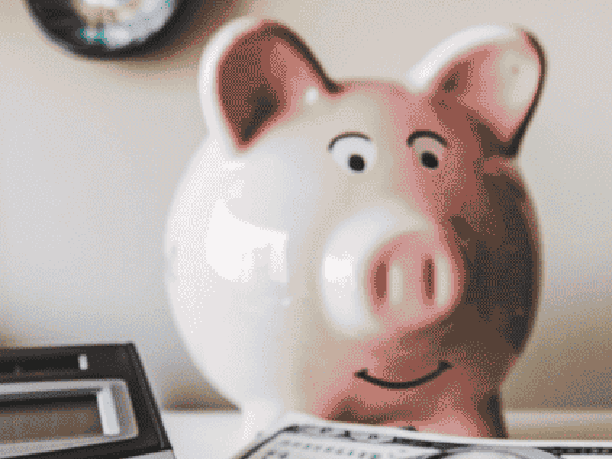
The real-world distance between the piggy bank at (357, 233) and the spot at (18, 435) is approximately 153 millimetres.
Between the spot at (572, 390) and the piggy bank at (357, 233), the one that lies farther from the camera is the spot at (572, 390).
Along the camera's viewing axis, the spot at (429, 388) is 450 millimetres out.
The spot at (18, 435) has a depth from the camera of 379 millimetres.
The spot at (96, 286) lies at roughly 640 millimetres from the camera.
